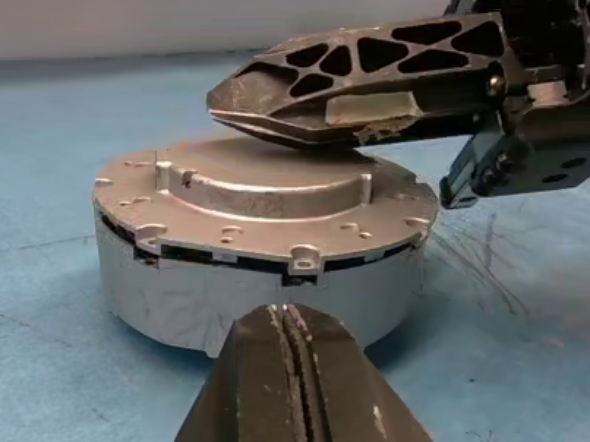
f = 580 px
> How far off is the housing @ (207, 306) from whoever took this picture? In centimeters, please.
About 13.0 cm.
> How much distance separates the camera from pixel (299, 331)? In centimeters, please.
Its depth is about 8.4 cm.
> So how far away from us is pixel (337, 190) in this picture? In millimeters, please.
It's 141 mm away.
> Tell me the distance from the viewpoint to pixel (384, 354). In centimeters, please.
Pixel (384, 354) sits about 16.0 cm away.
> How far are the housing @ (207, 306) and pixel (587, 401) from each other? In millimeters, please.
Just about 101 mm.
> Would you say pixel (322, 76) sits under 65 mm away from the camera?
Nope.
